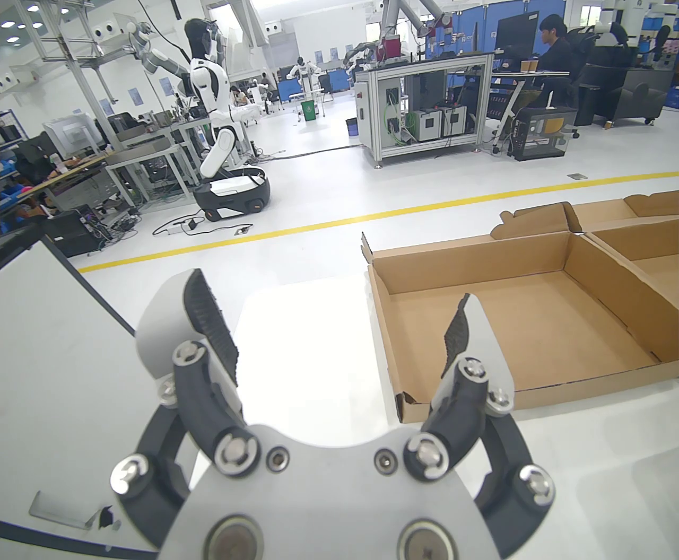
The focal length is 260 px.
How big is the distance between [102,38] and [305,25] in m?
3.700

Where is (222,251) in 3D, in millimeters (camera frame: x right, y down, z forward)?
(-884, -264, 2048)

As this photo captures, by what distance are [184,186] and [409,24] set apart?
3.539 m

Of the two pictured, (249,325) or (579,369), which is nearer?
(579,369)

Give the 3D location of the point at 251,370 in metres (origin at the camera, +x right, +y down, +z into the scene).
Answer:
(-0.114, 0.125, 0.360)

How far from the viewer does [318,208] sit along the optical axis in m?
2.339

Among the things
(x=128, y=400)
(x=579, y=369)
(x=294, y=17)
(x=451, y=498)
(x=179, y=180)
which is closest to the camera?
(x=451, y=498)

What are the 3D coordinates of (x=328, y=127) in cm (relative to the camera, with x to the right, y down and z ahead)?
(-5.4, -300.2, 479.4)

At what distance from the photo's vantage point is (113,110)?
3.459m

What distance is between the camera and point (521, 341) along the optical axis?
12.43 inches

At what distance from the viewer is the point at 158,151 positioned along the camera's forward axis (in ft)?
9.236

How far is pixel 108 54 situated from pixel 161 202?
1.911 meters

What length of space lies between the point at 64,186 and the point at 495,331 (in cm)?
415.3

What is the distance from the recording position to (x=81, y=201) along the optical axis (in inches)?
110.65

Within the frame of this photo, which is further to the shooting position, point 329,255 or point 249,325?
point 329,255

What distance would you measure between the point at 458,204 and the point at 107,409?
2.241 meters

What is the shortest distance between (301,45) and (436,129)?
4371mm

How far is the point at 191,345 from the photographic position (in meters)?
0.081

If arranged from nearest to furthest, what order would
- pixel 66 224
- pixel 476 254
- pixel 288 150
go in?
pixel 476 254 → pixel 66 224 → pixel 288 150

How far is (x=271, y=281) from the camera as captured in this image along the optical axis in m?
1.661

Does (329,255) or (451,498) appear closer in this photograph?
(451,498)

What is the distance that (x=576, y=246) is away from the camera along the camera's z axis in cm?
36.3

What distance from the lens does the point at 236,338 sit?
1.357 ft
